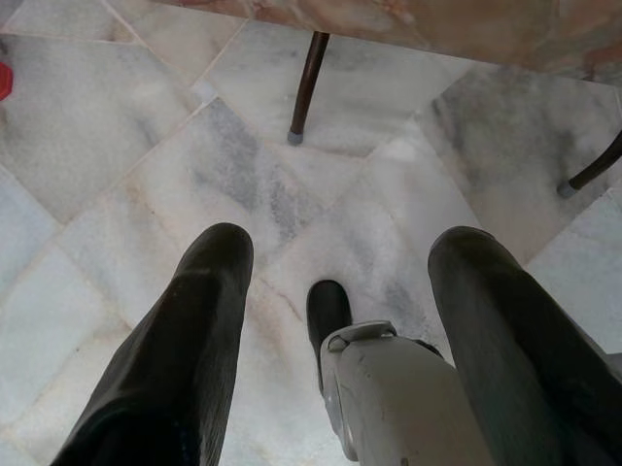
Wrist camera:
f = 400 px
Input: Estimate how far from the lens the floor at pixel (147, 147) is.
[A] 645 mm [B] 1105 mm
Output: [A] 645 mm
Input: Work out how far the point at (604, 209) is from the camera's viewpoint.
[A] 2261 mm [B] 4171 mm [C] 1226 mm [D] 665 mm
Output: [D] 665 mm
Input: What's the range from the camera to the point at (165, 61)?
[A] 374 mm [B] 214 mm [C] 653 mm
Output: [C] 653 mm
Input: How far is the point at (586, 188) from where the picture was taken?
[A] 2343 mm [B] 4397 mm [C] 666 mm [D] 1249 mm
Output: [C] 666 mm
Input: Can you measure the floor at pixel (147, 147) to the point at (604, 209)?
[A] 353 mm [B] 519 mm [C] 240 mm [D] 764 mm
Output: [D] 764 mm
